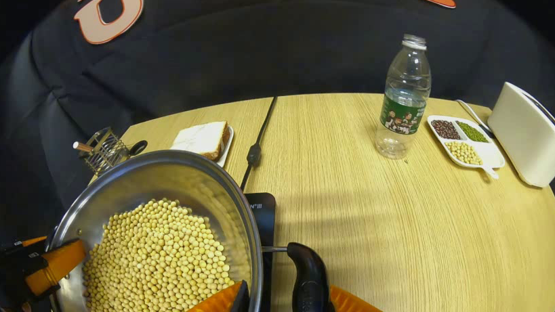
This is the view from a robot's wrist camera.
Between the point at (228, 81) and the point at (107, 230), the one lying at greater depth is the point at (228, 81).
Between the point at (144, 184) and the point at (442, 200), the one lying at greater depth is the point at (442, 200).
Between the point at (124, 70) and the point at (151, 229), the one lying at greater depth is the point at (124, 70).
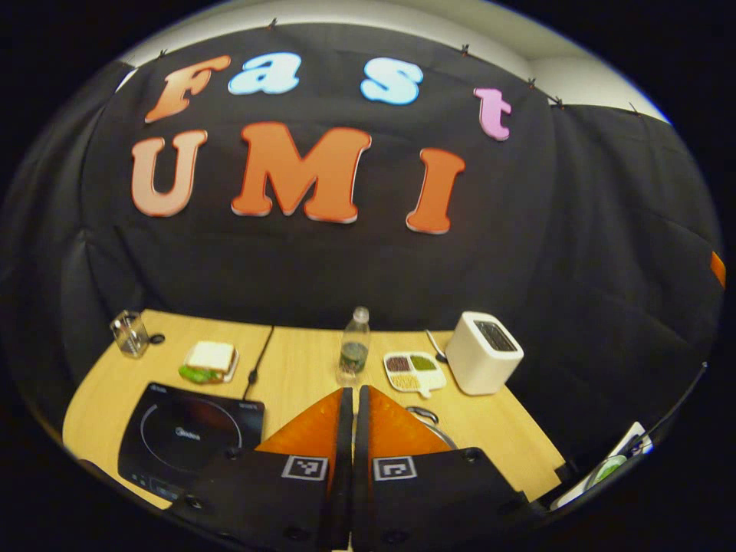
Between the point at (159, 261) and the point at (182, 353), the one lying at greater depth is the point at (159, 261).
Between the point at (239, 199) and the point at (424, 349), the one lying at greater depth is the point at (424, 349).
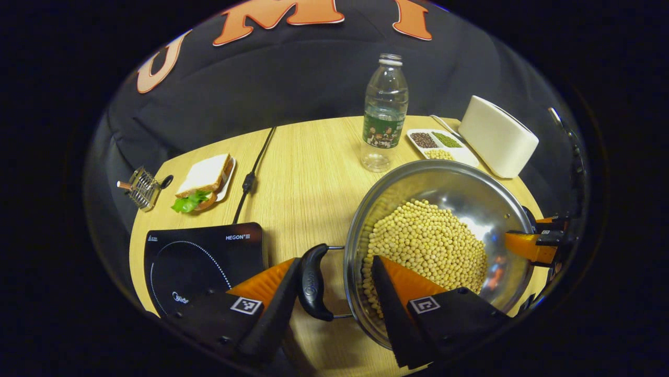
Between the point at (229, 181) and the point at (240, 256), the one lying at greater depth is the point at (229, 181).
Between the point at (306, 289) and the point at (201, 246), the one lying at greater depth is the point at (201, 246).
